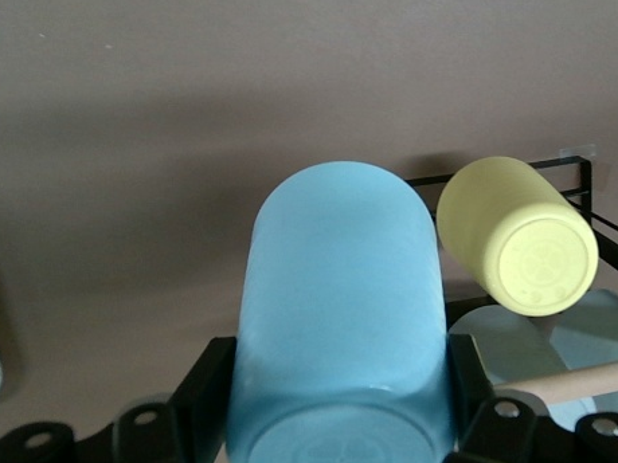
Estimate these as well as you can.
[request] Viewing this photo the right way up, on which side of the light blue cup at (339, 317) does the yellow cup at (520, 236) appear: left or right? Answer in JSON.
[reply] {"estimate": "right"}
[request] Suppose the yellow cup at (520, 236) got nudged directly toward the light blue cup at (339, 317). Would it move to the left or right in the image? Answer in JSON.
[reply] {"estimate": "left"}
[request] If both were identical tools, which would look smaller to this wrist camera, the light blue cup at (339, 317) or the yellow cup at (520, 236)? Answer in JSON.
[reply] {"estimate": "the yellow cup"}
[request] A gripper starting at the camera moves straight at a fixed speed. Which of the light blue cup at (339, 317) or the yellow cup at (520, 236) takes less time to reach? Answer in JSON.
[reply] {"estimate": "the light blue cup"}
